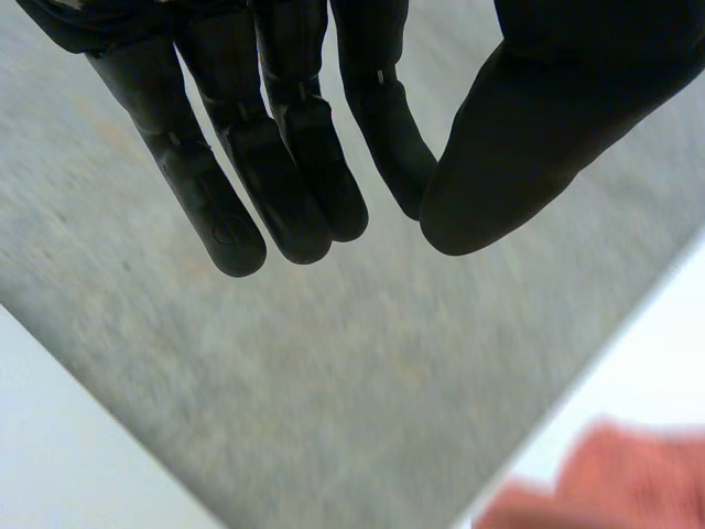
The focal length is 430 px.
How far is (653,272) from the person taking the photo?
514 mm

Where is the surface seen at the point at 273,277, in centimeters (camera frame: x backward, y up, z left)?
(-49.6, -1.0, 9.2)

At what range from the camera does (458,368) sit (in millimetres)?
495

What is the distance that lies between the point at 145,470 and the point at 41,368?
16.0 centimetres

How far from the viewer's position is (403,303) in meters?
0.50

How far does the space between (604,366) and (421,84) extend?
15.36 inches

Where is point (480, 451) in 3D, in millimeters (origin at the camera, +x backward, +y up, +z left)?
(-487, -207, -144)

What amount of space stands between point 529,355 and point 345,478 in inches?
9.92

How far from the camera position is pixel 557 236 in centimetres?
51.4

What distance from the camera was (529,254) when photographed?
0.51 m

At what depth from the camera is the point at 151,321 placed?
48.7cm

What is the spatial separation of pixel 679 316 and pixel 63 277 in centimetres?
66.4

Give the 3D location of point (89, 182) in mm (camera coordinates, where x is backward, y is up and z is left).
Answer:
(-498, 100, 307)

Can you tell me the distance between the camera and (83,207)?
0.49 meters

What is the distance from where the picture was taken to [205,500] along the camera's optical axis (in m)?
0.47

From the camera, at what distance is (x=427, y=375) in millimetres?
493

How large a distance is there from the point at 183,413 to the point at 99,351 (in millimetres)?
118

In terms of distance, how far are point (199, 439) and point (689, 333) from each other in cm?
50.8
